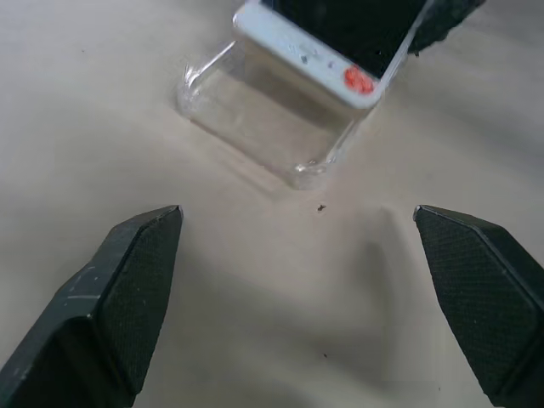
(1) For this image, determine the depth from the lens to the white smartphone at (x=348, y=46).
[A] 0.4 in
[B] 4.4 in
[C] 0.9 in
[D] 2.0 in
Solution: B
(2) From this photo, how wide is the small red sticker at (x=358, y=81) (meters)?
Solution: 0.010 m
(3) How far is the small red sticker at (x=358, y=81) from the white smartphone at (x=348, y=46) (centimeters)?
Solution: 1.5 cm
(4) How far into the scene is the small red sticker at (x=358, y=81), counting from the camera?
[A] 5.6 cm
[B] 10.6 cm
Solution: B
